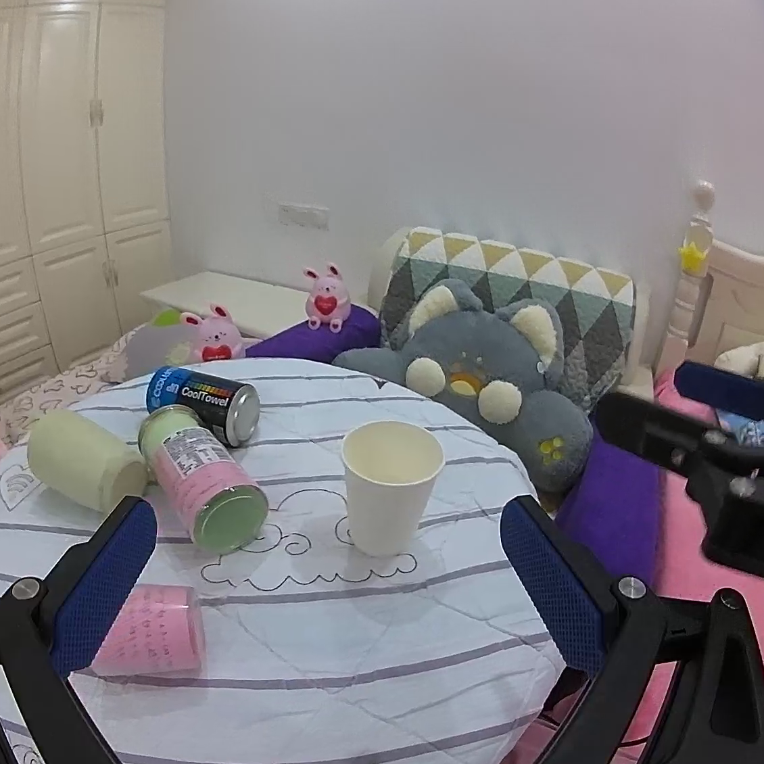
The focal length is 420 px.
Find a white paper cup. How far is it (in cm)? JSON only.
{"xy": [393, 460], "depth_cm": 31.4}
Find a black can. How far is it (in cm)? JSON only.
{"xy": [227, 406], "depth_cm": 39.0}
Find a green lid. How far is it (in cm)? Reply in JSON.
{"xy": [234, 515], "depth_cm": 29.1}
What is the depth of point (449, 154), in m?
1.057
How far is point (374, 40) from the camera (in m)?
1.008
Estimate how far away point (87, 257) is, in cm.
172.0
